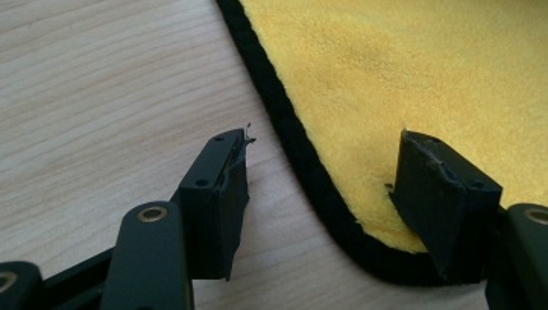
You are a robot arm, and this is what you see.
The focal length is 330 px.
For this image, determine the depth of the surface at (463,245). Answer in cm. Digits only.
7
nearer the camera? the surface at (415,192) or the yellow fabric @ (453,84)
surface at (415,192)
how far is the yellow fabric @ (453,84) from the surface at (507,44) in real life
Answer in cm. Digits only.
4
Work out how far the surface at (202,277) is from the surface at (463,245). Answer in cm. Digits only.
6
